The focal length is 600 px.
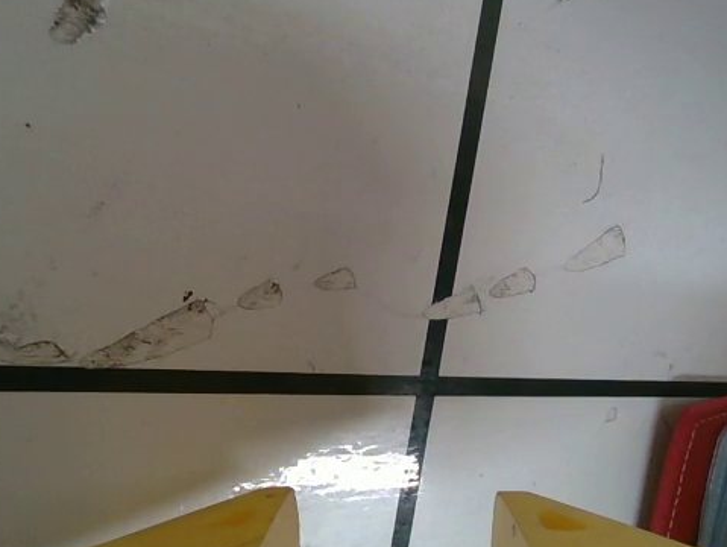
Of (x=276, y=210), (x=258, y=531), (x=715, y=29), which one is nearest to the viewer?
(x=258, y=531)

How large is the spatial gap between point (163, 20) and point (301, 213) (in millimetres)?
34

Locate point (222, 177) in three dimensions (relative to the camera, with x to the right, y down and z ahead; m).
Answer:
(-0.021, -0.015, 0.093)

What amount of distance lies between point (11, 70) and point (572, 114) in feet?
0.302

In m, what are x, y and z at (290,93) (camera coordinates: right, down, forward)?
(-0.011, -0.028, 0.095)

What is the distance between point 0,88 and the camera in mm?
82

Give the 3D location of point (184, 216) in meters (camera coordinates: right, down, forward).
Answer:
(-0.027, -0.009, 0.092)

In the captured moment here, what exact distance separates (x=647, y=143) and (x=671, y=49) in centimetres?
1.9

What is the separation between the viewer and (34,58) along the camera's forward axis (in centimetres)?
8.2

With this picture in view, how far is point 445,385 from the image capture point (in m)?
0.114

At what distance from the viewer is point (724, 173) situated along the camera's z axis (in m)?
0.130

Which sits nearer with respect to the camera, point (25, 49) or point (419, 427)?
point (25, 49)

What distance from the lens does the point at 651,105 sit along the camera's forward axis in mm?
120

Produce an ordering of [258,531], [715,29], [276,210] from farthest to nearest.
[715,29] → [276,210] → [258,531]

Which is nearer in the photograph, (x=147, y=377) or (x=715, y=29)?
(x=147, y=377)

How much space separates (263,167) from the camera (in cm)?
9.5

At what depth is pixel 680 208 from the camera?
0.418 ft

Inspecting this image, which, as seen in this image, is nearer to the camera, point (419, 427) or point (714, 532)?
point (419, 427)

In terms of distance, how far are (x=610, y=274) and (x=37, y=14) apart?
0.358 ft

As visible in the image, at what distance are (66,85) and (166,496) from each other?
0.211 ft

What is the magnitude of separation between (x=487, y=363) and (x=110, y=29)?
8.5cm

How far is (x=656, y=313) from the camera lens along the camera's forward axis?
13.0 cm

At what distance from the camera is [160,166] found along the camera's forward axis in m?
0.090
